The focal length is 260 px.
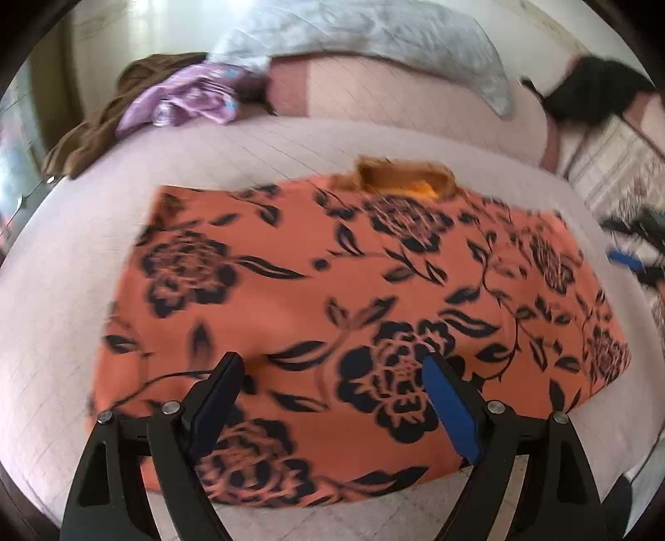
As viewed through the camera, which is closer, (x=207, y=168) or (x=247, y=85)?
(x=207, y=168)

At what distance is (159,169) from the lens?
0.932 ft

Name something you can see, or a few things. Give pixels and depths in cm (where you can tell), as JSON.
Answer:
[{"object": "pale quilted bed cover", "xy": [249, 145], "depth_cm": 32.6}, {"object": "grey quilted pillow", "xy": [374, 33]}]

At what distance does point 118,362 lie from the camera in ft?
0.345

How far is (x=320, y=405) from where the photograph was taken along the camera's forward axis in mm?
118

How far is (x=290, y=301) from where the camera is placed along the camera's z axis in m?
0.151

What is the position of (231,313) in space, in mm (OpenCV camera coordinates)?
(-58, 16, 141)

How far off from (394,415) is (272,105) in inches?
23.58

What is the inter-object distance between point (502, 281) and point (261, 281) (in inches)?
6.94

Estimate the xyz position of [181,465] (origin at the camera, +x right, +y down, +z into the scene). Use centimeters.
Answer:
(-3.9, 4.6, 4.5)

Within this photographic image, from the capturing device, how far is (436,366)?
0.322 ft

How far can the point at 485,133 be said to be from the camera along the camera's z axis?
45.2 cm

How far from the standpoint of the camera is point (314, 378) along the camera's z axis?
4.97 inches

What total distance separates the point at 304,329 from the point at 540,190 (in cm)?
54.7

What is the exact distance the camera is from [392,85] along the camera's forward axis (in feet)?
1.311

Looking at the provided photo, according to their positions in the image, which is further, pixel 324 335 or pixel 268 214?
pixel 268 214

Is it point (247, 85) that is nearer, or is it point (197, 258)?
point (197, 258)

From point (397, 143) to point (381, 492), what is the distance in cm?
45.4
